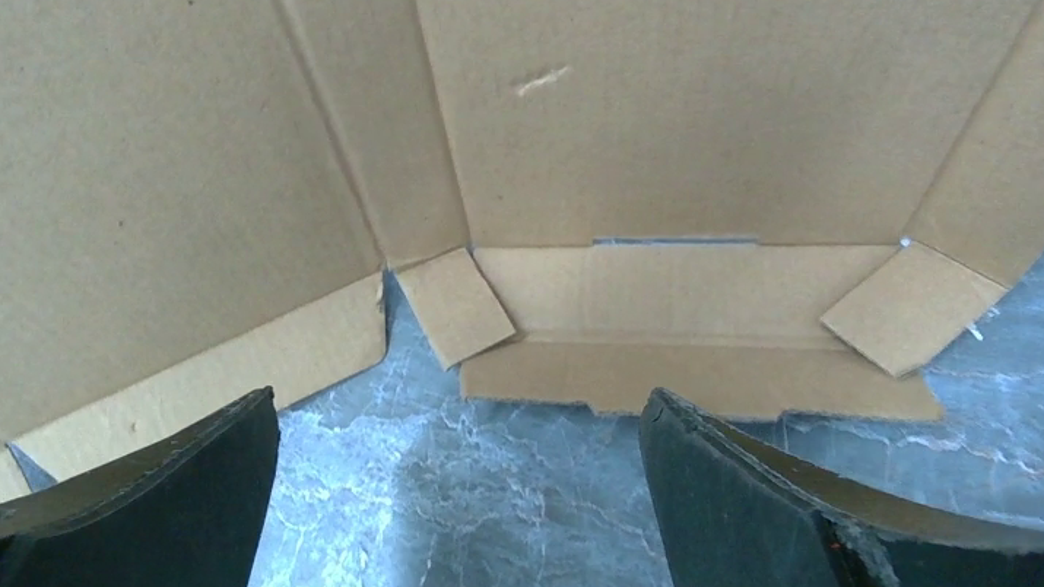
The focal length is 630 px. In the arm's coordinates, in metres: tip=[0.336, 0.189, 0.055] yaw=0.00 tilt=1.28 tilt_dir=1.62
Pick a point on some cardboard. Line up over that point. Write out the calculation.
Cardboard: pixel (159, 154)
Where the gripper would land: (486, 442)
Offset right in the picture ~ -0.074 m
Offset up in the picture ~ 0.063 m
Picture right, in the arm's axes = (cos(yaw), sin(yaw)) = (cos(0.00), sin(0.00)) = (1.000, 0.000)
Picture up, in the arm's axes = (-sin(yaw), cos(yaw)) = (0.000, 1.000)
Move = offset right * picture right + offset up * picture up = -0.074 * (1.000, 0.000) + 0.063 * (0.000, 1.000) = (-0.074, 0.063) m
Target = tip + move = (0.336, 0.189) + (-0.074, 0.063) = (0.262, 0.252) m
Length of the move = sqrt((-0.074)**2 + 0.063**2) = 0.097 m
Lined up to begin with (within 0.02 m)? 0.097 >= 0.02, so no
